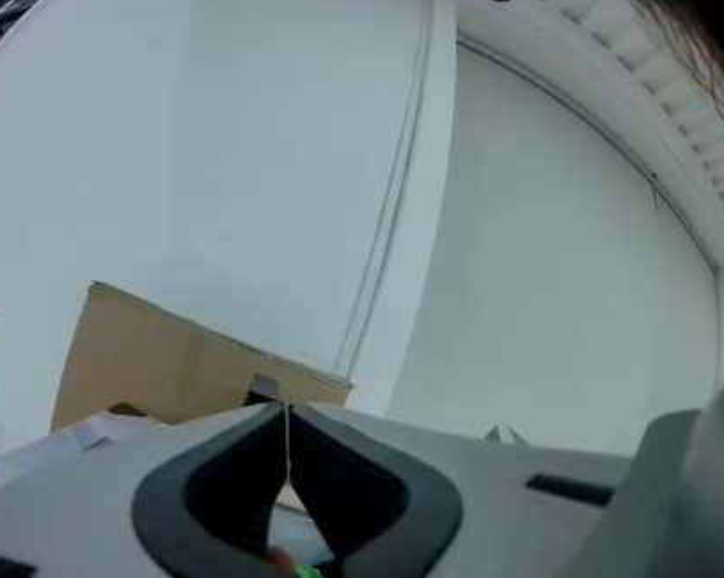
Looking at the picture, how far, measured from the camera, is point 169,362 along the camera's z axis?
42.8cm

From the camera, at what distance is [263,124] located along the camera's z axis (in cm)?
57.5

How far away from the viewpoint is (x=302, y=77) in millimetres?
627

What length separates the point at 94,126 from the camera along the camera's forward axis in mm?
440

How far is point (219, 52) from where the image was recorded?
22.51 inches

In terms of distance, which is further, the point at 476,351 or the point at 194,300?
the point at 476,351

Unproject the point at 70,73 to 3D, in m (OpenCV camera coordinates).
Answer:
(-0.997, -0.815, 0.414)

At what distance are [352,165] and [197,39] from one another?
715mm

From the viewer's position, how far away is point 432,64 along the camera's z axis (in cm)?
72.8

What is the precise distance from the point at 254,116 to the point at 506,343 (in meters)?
1.038

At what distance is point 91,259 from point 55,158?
404mm

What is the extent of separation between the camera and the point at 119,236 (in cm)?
44.2

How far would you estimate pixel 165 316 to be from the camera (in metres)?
0.440

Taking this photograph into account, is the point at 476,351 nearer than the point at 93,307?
No

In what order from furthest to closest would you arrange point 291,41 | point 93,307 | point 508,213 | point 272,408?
point 508,213
point 291,41
point 93,307
point 272,408

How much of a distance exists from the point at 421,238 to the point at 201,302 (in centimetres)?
50.0

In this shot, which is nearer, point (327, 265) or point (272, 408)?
point (272, 408)

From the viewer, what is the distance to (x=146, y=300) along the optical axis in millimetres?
440

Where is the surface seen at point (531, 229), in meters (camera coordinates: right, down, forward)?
(0.668, -0.219, 1.006)

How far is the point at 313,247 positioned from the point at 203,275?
0.246 meters

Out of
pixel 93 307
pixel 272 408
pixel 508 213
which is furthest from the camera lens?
pixel 508 213

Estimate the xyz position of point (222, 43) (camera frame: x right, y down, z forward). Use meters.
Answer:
(-0.390, -0.799, 0.579)

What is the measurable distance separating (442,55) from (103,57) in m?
1.213
